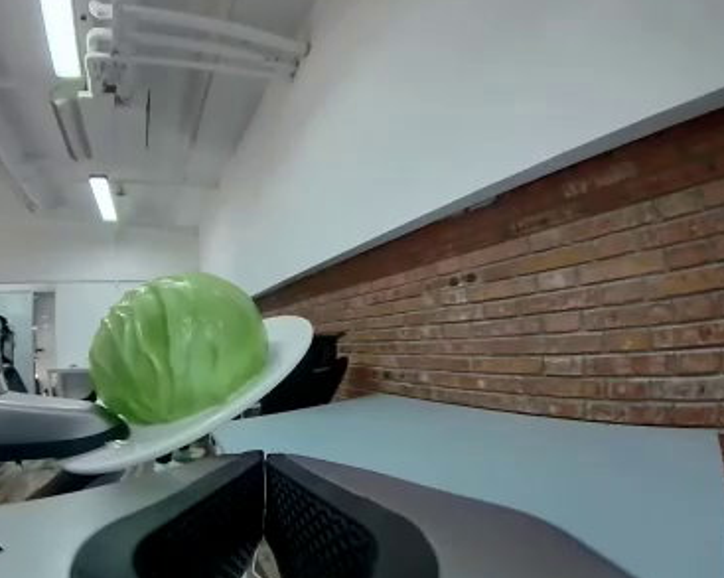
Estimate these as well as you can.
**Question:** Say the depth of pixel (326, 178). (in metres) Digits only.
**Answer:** 1.491

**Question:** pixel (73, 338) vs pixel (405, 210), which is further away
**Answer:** pixel (73, 338)

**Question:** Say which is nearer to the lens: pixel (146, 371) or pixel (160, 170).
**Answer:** pixel (146, 371)

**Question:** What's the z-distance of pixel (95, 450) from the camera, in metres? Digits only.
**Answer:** 0.079

